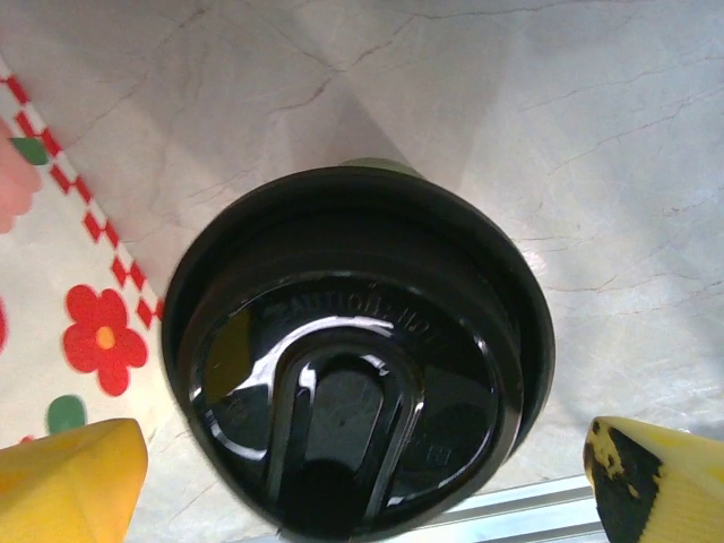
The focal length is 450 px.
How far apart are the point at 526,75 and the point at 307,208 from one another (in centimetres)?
12.8

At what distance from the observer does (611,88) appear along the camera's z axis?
17.0 cm

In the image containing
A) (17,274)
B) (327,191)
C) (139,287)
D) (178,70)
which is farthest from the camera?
(139,287)

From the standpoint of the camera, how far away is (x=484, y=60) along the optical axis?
170mm

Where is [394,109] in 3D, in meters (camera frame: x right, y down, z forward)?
(0.015, -0.066, 0.180)

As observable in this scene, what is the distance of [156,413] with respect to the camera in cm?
20.5

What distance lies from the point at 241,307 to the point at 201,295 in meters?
0.02

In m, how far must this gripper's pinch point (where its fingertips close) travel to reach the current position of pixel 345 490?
0.01

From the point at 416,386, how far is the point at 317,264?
0.099ft

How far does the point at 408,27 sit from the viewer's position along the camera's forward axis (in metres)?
0.17

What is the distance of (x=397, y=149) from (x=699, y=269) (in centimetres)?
14.4

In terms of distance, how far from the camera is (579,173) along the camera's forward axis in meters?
0.18

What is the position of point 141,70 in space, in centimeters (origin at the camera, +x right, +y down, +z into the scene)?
(-8.9, -8.4, 18.2)

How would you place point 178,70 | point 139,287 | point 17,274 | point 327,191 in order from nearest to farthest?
point 327,191 → point 17,274 → point 178,70 → point 139,287

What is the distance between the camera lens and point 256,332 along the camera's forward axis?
83 millimetres

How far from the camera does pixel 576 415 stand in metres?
0.23

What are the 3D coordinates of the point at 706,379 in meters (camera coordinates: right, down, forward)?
(0.172, 0.052, 0.217)

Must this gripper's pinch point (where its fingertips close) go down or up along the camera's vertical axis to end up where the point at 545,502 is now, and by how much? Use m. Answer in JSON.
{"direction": "down", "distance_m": 0.097}

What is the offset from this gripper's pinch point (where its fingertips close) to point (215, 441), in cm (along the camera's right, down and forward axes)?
(-3.1, 0.1, 0.1)

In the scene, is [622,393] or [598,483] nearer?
[598,483]

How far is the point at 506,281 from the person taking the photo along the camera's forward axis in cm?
9.1

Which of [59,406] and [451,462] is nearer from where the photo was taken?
[451,462]

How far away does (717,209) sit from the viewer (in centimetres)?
18.4

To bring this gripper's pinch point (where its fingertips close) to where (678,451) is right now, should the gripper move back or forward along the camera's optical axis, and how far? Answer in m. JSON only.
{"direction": "back", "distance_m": 0.020}

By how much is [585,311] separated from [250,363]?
17.7 centimetres

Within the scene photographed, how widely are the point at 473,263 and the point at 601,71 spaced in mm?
128

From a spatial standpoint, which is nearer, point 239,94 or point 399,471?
point 399,471
